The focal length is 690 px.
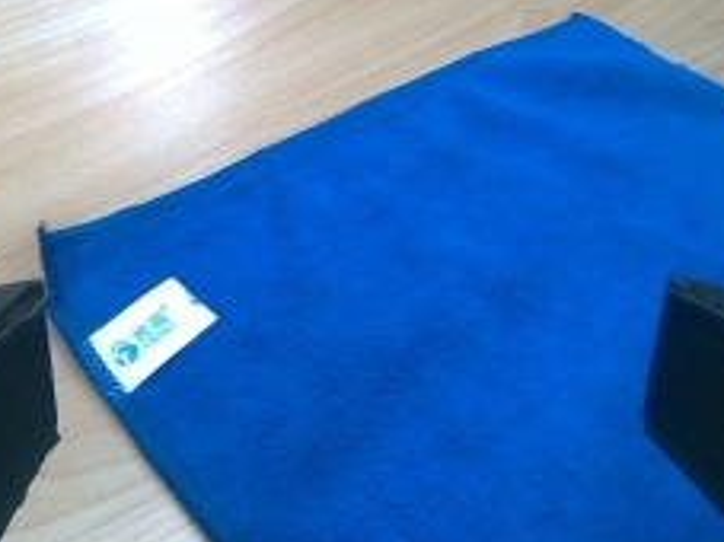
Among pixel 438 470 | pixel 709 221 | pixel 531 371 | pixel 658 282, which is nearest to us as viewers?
pixel 438 470

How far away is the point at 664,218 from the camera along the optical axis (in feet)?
0.91

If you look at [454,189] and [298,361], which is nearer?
[298,361]

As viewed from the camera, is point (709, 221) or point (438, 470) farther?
point (709, 221)

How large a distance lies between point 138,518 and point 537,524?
0.11m

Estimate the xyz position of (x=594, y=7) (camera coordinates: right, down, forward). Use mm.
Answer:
(117, -134, 368)

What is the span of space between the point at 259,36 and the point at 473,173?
0.11m

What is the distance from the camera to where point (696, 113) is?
0.32m

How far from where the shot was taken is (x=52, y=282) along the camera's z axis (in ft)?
0.66

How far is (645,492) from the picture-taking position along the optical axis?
0.676 ft

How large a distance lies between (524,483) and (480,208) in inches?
4.02

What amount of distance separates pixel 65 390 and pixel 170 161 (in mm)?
96

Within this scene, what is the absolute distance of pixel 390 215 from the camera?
0.25 metres

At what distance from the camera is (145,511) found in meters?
0.17

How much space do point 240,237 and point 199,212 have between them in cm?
1.8

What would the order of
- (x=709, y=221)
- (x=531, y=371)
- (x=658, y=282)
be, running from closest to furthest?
(x=531, y=371) → (x=658, y=282) → (x=709, y=221)

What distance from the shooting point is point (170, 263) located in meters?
0.22

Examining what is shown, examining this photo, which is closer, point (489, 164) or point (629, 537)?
point (629, 537)

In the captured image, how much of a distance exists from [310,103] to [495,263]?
3.87 inches

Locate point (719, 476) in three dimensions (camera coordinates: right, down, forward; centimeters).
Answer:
(4.3, 2.5, 9.0)

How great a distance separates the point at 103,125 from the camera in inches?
9.76

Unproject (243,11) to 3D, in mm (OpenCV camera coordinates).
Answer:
(-54, -118, 308)

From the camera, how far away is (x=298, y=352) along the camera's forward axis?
0.21m
